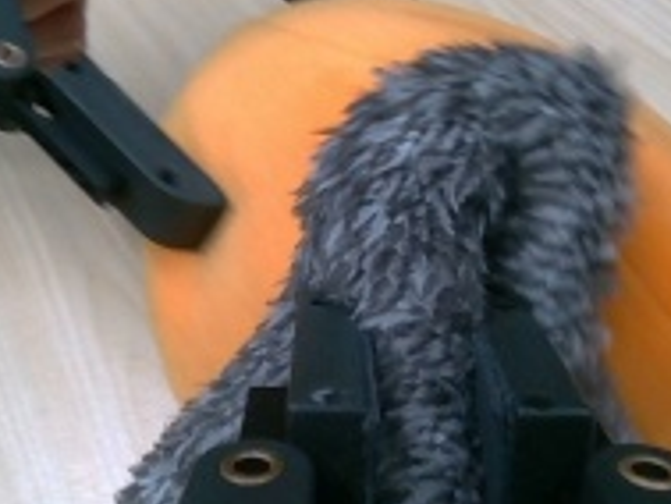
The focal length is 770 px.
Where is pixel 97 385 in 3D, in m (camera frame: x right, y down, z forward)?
(-0.075, 0.042, 0.239)

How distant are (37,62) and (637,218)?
0.108 m

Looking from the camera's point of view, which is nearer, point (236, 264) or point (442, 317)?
point (442, 317)

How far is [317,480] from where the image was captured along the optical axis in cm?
7.3

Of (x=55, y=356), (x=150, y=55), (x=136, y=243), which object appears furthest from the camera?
(x=150, y=55)

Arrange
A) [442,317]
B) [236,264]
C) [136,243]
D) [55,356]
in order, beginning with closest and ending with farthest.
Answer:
[442,317] → [236,264] → [55,356] → [136,243]

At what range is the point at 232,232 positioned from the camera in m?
0.133

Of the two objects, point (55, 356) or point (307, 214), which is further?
point (55, 356)

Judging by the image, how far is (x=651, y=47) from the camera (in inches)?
11.63

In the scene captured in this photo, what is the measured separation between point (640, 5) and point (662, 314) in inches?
8.92

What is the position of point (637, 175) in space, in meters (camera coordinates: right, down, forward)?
(0.048, -0.012, 0.123)

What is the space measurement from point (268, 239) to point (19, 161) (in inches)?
8.50

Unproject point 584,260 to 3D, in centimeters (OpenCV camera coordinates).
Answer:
(3.3, 0.1, 10.2)

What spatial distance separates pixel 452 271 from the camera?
0.092 m

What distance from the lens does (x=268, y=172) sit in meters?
0.131

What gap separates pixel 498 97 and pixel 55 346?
0.621 feet

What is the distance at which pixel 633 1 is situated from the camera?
31.4cm

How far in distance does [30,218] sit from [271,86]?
0.590 ft

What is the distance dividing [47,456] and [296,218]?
0.150m

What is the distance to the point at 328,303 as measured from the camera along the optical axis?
9.4 centimetres

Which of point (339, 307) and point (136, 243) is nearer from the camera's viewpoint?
point (339, 307)

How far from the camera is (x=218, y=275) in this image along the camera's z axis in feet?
0.436

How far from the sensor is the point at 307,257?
0.336ft
